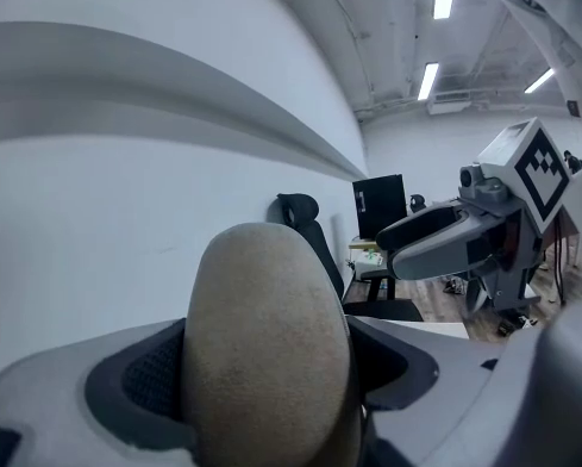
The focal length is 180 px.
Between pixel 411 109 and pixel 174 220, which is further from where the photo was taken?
pixel 411 109

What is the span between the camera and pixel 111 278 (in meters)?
0.255

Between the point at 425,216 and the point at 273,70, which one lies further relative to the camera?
the point at 273,70

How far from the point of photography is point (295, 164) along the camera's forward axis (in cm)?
107.4

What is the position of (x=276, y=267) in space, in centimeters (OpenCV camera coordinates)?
(-0.6, 1.4, 7.4)

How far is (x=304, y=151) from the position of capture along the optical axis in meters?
1.215

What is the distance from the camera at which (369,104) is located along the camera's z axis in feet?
11.885

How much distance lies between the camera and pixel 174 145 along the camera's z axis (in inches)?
15.76

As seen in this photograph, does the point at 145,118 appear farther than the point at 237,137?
No

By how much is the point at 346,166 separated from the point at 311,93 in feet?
4.607

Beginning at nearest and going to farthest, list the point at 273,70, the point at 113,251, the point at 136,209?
the point at 113,251
the point at 136,209
the point at 273,70

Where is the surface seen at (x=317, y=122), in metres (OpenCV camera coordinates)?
(0.176, -0.690, 1.015)

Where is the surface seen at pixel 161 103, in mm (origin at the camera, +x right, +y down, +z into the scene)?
(-347, -365, 351)

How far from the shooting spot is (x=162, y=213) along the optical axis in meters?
0.372

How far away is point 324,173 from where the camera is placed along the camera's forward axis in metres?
1.597

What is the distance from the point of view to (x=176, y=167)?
1.339ft

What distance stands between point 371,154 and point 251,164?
4.935 meters

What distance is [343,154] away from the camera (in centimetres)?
164.9

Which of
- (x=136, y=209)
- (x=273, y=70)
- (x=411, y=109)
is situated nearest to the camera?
(x=136, y=209)

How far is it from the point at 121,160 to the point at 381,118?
574.3 centimetres

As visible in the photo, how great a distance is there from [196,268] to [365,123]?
5651 millimetres

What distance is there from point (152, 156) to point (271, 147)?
1.999 ft

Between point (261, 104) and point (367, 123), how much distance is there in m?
5.181
